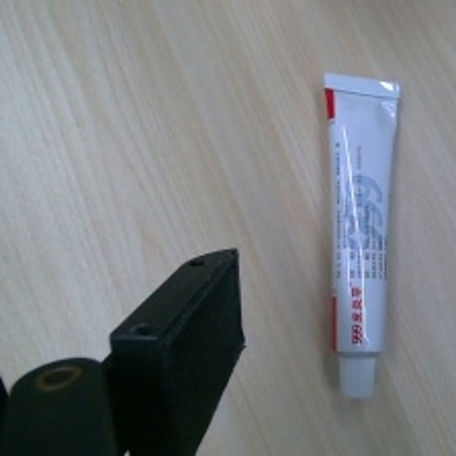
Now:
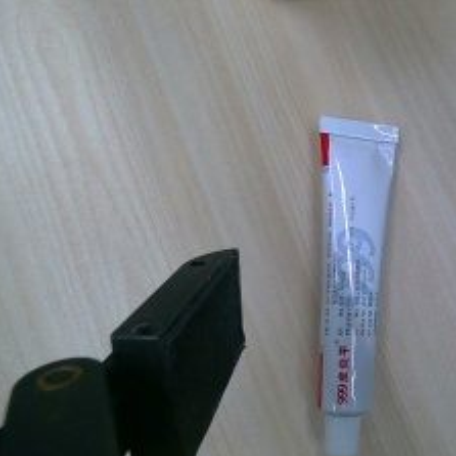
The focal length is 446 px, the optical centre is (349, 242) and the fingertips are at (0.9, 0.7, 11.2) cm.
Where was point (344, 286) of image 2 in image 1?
[354, 230]
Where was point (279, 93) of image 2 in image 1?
[283, 54]
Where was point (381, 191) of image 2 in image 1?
[385, 142]
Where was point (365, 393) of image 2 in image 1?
[377, 334]
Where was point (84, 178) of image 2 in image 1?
[99, 137]
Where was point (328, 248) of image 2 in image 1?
[337, 195]
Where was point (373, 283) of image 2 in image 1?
[382, 228]
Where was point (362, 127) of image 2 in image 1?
[365, 84]
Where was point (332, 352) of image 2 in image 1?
[345, 294]
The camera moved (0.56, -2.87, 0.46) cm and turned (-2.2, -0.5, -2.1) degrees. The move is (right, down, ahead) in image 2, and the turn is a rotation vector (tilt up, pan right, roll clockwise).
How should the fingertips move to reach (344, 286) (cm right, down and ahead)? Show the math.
Match in image 1: (354, 230)
Lens distortion: small
Without the rotation = (354, 230) rotated by (2.2, 0.5, 2.1) degrees = (359, 213)
Parallax in y = 213 - 286 = -73 px
Pixels from centre = 213 - 242 = -29 px
Depth = (focal length * move down - pixels from centre * move ahead) / parallax = (446 * (-2.87) - (-29) * 0.46) / (-73) = (-1280.02 - (-13.34)) / (-73) = -1266.68 / (-73) = 17.4 cm
Right of the camera = (x - centre x) * depth / focal length = (344 - 349) * 17.4 / 446 = -0.2 cm
Down from the camera = (y - centre y) * depth / focal length = (286 - 242) * 17.4 / 446 = 1.7 cm
From the fingertips = (right, down, depth) - fingertips = (-0.2, 1.7, 17.4) - (0.9, 0.7, 11.2) = (-1.1, 1.0, 6.2) cm
Between the fingers? no
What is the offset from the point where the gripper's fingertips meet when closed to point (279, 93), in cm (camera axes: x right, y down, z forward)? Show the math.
Match in image 1: (283, 54)
Lens distortion: small
Without the rotation = (283, 54) rotated by (2.2, 0.5, 2.1) degrees = (293, 31)
Parallax in y = 31 - 93 = -62 px
Pixels from centre = 31 - 242 = -211 px
Depth = (focal length * move down - pixels from centre * move ahead) / parallax = (446 * (-2.87) - (-211) * 0.46) / (-62) = (-1280.02 - (-97.06)) / (-62) = -1182.96 / (-62) = 19.1 cm
Right of the camera = (x - centre x) * depth / focal length = (279 - 349) * 19.1 / 446 = -3.0 cm
Down from the camera = (y - centre y) * depth / focal length = (93 - 242) * 19.1 / 446 = -6.4 cm
From the fingertips = (right, down, depth) - fingertips = (-3.0, -6.4, 19.1) - (0.9, 0.7, 11.2) = (-3.9, -7.1, 7.9) cm
Between the fingers? no
